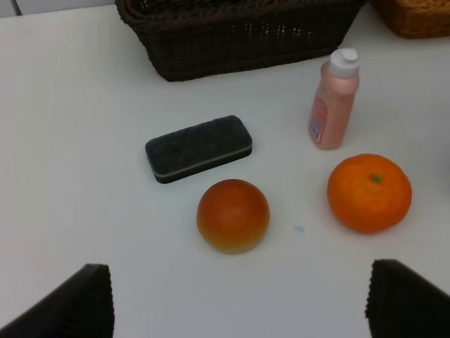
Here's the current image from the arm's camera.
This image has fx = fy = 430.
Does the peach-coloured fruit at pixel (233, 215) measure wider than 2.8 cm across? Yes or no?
Yes.
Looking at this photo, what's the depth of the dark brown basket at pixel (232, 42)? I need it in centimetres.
47.1 cm, roughly.
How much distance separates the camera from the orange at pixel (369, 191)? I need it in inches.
Depth: 13.8 in.
